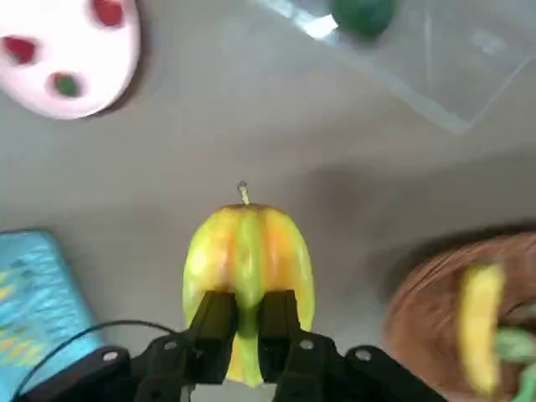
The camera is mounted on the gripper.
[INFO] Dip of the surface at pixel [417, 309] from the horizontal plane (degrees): 31
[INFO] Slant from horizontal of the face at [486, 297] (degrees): 4
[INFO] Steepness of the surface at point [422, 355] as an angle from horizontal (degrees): 42
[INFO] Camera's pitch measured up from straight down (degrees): 23
